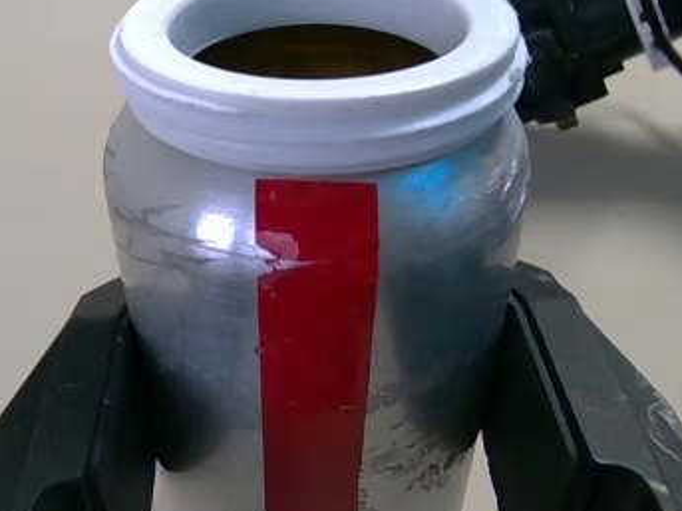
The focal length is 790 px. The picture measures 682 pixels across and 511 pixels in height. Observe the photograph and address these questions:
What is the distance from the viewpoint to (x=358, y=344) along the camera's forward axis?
0.09 m

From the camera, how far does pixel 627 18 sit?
0.34m

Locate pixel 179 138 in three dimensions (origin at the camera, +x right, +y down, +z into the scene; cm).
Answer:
(-1.7, -1.2, 7.9)

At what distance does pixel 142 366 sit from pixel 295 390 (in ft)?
0.08

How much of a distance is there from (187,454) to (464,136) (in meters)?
0.06

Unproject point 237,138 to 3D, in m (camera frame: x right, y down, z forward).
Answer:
(-0.010, -0.012, 0.076)

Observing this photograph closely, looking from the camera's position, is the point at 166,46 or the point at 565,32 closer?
the point at 166,46

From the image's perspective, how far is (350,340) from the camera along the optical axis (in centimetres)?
8.5

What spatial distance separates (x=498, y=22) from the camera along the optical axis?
0.09 m

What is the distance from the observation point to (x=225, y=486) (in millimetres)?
102

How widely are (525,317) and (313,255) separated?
3.5 centimetres

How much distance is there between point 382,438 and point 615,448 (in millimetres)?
26

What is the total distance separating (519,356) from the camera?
0.10 meters

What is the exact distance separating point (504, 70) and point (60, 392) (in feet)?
0.20

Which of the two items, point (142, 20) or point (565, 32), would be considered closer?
point (142, 20)

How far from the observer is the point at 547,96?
0.36 meters

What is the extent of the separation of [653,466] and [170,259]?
54 mm

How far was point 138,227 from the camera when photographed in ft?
0.28

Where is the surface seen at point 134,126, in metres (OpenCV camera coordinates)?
(-0.023, -0.015, 0.086)

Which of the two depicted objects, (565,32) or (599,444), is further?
(565,32)

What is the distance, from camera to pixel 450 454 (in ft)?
0.35
